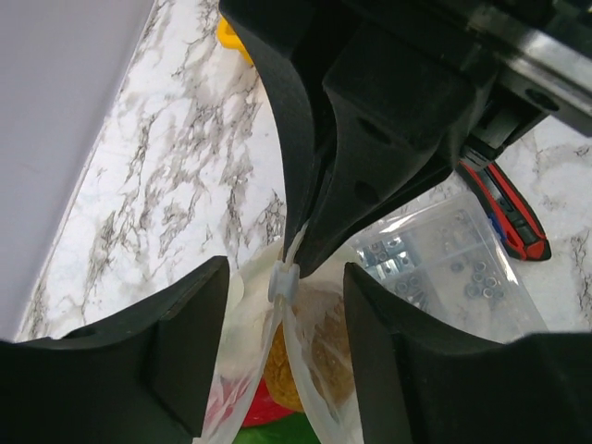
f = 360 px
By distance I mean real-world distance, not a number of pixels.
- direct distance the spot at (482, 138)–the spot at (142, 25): 601 mm
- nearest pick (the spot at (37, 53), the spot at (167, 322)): The spot at (167, 322)
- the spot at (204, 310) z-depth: 117 mm
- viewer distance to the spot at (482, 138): 98 mm
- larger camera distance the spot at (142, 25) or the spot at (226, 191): The spot at (142, 25)
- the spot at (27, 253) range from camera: 477 mm
